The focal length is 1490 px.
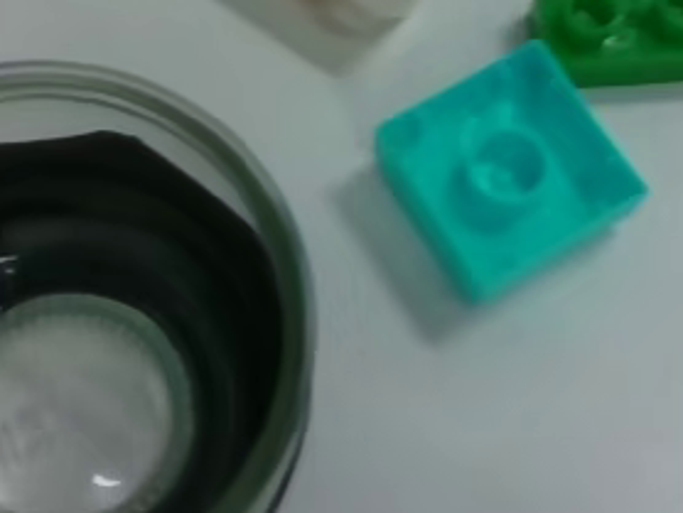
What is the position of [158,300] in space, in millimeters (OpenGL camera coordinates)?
(-29, -7, -235)

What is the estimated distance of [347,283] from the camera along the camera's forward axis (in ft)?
0.795

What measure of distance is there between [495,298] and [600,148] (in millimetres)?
29

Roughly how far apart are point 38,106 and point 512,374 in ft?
0.278

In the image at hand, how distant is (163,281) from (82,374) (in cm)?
1.9

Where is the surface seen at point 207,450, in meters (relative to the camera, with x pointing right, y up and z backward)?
(-0.020, -0.030, -0.230)

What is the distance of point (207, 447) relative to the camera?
230mm

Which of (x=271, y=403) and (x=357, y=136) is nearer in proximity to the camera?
(x=271, y=403)

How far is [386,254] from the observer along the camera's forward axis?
0.801 ft

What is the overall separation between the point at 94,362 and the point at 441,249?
5.8 cm

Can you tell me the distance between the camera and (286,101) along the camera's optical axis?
0.253 metres

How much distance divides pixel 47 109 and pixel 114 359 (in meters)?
0.041

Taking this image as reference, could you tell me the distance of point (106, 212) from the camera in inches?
9.04

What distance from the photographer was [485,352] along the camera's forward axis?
239 mm

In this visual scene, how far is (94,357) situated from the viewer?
23.5 centimetres

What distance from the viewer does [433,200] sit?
23.8 cm

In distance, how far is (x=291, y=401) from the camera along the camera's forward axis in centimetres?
20.8

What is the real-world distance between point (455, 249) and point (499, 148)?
0.019m

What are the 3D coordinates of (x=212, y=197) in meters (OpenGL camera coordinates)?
(-0.019, 0.009, -0.223)
